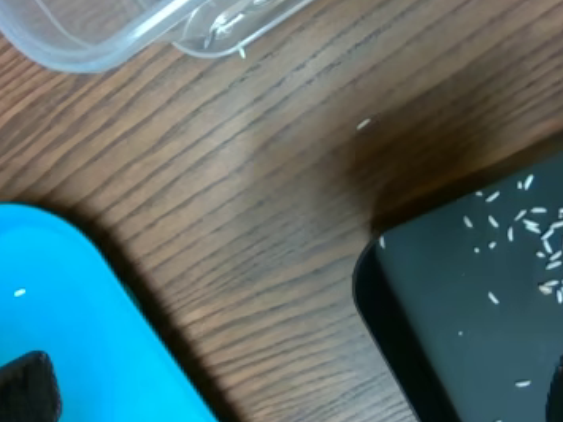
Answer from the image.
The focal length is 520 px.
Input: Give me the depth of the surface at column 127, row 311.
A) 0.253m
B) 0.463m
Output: A) 0.253m
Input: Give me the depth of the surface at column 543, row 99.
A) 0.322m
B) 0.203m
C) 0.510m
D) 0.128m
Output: B) 0.203m
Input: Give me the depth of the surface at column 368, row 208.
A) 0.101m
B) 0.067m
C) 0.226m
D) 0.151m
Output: C) 0.226m
